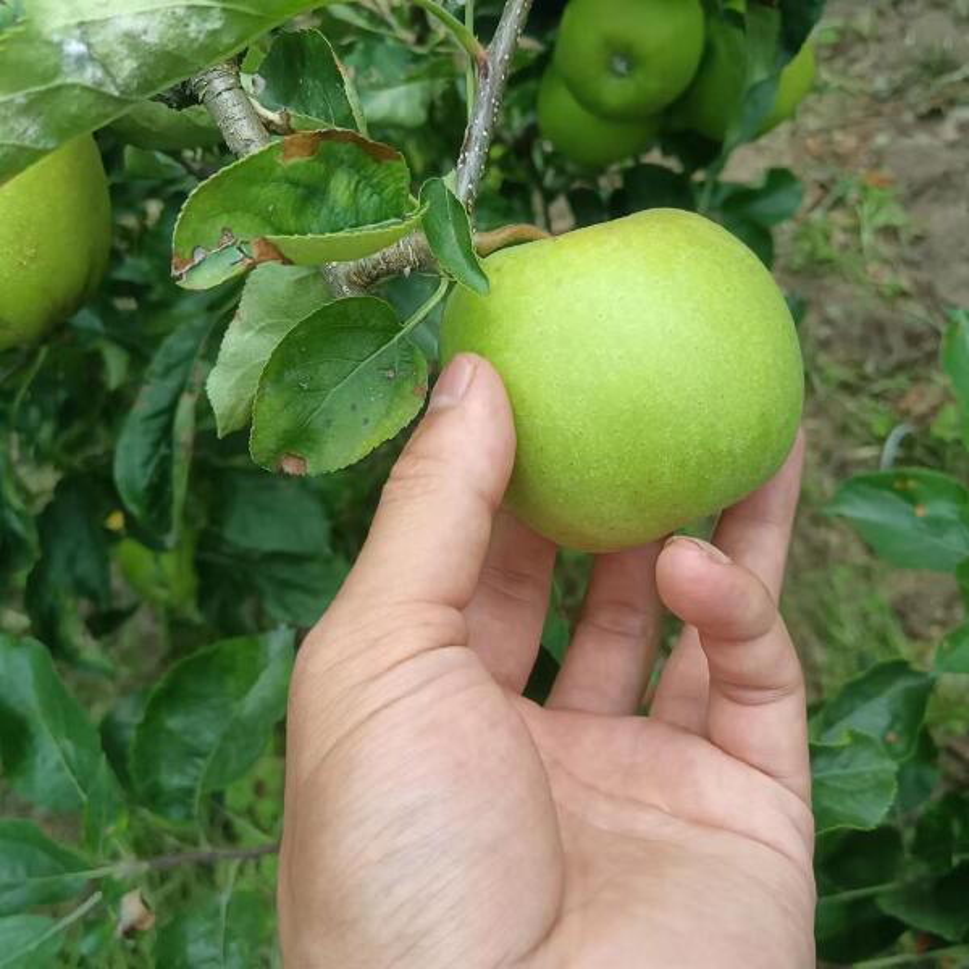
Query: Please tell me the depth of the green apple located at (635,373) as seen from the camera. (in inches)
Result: 14.2
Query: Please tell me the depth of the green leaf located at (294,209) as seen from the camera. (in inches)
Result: 13.1
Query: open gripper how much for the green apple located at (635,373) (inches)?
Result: 2.9
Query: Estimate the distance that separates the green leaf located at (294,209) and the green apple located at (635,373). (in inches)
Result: 3.1
